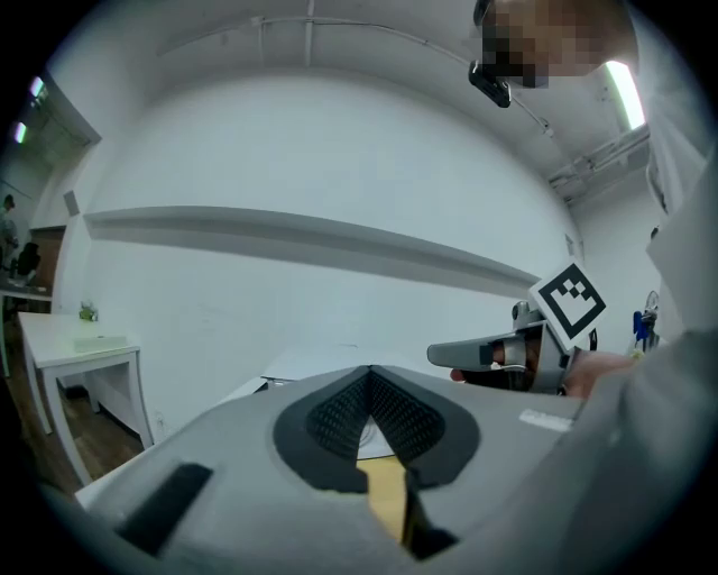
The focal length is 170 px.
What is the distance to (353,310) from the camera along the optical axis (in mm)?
766

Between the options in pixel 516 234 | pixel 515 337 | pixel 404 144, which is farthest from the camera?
pixel 516 234

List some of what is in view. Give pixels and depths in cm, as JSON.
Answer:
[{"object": "microwave", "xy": [313, 366], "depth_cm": 42.8}]

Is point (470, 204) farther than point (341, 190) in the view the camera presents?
Yes

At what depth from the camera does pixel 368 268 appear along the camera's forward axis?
803mm

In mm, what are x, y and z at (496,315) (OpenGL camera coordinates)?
(925, -202, -977)

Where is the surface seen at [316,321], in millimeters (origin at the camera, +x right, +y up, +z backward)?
(-198, -159, -724)

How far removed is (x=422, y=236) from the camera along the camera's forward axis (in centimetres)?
70.5

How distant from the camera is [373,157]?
2.317 feet

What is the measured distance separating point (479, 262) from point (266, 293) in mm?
1131

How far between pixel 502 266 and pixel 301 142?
4.309ft

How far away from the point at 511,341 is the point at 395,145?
101.7 cm

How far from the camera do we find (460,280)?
924 mm

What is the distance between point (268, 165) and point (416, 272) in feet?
2.858

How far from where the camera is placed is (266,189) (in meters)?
0.580

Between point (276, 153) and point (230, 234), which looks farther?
point (230, 234)

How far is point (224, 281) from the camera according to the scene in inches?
25.54

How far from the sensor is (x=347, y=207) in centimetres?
64.4
